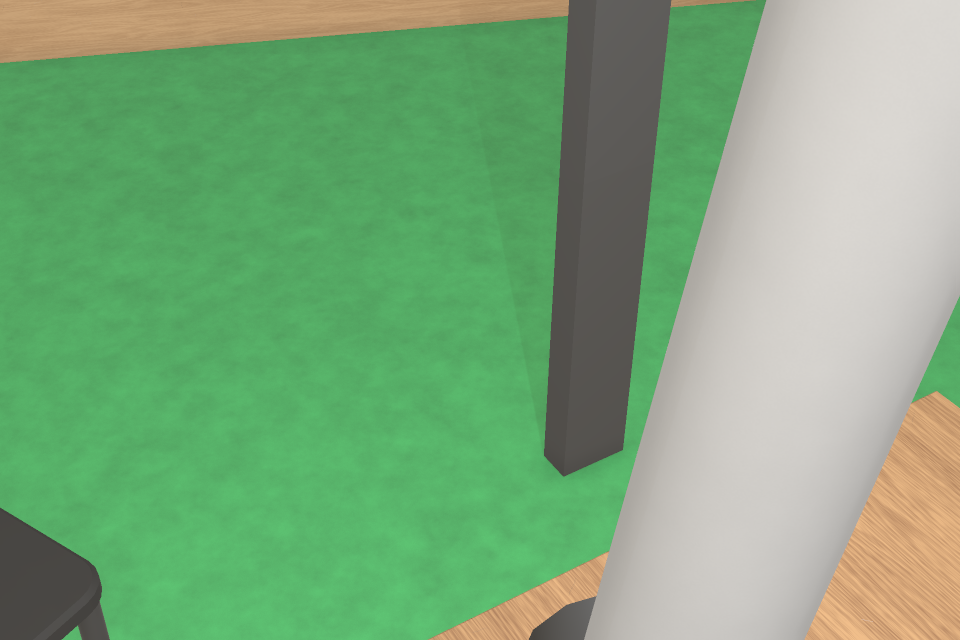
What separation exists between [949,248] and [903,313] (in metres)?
0.023

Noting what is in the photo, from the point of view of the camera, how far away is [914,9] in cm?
31.5

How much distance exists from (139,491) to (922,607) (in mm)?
1481

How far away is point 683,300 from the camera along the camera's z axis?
0.417 metres

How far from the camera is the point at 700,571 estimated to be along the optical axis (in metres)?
0.445

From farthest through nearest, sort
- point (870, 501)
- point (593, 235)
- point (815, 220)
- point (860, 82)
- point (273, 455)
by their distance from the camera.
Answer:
point (273, 455), point (593, 235), point (870, 501), point (815, 220), point (860, 82)

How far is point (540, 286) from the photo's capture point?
2546 mm

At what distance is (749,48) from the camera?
3.344 meters

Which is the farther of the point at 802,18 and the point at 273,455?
the point at 273,455

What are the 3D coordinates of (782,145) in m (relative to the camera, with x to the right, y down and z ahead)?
(0.082, -0.047, 0.355)

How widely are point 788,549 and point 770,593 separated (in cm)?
2.2

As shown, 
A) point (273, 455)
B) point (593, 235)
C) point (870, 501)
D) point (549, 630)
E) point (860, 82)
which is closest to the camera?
point (860, 82)

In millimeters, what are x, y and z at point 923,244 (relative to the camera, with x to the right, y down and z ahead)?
(120, -21, 355)

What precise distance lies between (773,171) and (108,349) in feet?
7.100

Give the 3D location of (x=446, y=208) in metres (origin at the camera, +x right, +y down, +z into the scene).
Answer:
(-0.071, -0.235, 2.756)

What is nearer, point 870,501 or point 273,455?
point 870,501

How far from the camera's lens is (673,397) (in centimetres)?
42.7

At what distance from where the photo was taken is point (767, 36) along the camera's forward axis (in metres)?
0.355

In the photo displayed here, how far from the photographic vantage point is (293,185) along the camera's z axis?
111.04 inches

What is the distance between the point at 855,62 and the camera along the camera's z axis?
329 millimetres

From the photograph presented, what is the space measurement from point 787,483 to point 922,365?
55mm

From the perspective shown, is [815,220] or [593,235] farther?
[593,235]

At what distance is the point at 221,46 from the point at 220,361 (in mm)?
1250
